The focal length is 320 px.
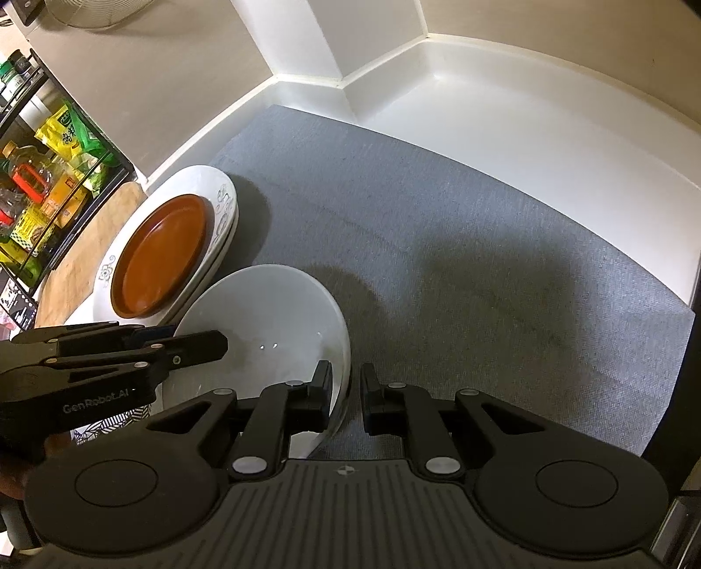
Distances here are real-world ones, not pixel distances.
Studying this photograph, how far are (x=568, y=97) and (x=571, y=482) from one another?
33.4 centimetres

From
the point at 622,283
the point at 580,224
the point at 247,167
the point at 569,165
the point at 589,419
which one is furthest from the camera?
the point at 247,167

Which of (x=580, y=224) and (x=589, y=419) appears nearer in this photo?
(x=589, y=419)

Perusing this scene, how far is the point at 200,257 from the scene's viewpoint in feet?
0.883

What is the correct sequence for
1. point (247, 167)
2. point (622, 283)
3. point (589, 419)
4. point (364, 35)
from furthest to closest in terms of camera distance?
point (247, 167)
point (364, 35)
point (622, 283)
point (589, 419)

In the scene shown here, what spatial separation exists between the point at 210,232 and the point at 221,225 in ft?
0.054

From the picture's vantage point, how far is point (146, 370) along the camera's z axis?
0.434ft

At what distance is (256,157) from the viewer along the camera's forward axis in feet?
1.084

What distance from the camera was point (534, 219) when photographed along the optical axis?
0.621 feet

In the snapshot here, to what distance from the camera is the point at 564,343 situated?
0.498 ft

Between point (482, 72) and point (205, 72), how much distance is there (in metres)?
0.321

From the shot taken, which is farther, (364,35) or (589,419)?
(364,35)

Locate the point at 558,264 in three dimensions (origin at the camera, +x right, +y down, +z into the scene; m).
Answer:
(0.131, -0.019, 0.172)

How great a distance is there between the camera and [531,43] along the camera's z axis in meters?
0.211

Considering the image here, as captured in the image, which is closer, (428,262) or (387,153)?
(428,262)

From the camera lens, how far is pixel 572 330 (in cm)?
15.3

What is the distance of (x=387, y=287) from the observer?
0.691ft

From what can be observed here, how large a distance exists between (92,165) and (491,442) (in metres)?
0.723

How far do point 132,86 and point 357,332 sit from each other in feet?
1.190

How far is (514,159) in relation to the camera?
0.755ft

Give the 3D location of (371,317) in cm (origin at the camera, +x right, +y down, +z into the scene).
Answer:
(1.6, 1.4, 20.4)

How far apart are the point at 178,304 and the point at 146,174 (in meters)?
0.218

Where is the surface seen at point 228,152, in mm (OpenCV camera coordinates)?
(-141, -172, 351)
